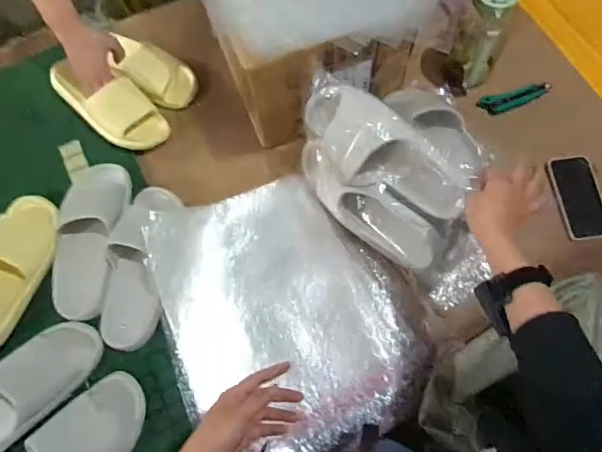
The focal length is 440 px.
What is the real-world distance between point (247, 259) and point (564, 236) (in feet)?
1.856

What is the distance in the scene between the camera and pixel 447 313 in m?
0.721

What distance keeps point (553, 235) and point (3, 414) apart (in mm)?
913

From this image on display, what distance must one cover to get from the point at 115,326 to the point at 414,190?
19.98 inches

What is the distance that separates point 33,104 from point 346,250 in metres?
0.691

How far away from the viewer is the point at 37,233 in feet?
2.452

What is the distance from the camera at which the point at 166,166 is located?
851mm

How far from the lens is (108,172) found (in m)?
0.789

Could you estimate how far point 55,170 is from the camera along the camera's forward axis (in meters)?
0.950

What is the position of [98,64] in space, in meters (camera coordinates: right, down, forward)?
(-0.353, -0.283, 0.802)

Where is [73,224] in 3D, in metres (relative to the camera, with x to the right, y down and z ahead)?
(-0.365, -0.002, 0.742)

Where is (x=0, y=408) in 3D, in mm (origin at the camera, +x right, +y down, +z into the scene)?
(-417, 254, 648)

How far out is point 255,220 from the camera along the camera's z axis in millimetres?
779

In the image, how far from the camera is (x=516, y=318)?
1.530ft

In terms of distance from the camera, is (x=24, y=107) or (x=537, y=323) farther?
(x=24, y=107)

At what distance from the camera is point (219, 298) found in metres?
0.718

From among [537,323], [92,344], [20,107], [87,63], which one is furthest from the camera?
[20,107]

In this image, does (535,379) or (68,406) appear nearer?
(535,379)

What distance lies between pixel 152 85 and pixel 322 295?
19.97 inches

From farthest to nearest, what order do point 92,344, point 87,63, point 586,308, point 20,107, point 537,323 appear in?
point 20,107 > point 87,63 > point 92,344 > point 586,308 > point 537,323

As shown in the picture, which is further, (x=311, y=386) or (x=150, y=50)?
(x=150, y=50)

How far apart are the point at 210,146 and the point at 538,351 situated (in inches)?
25.93

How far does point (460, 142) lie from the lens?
2.370ft
